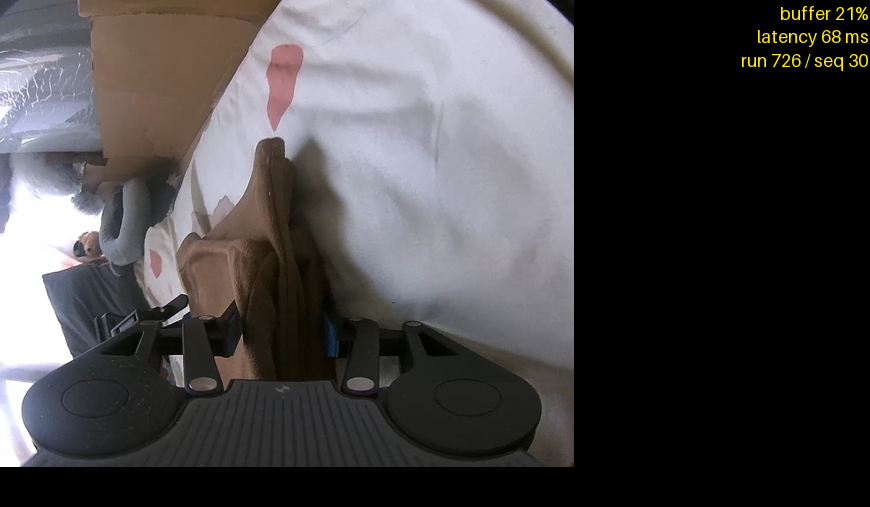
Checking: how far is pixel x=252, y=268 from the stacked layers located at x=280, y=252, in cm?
1.4 cm
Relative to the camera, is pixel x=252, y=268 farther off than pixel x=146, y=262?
no
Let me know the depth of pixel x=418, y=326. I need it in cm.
8.6 cm
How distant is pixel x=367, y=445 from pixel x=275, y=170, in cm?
12.0 cm
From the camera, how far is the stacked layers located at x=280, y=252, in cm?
11.9 cm
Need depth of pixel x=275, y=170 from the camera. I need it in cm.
13.0 cm
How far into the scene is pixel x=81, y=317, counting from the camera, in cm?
70.6 cm
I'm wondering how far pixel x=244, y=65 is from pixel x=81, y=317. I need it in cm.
92.9 cm
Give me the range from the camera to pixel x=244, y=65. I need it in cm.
24.1 cm
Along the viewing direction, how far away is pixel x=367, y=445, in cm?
3.9 cm
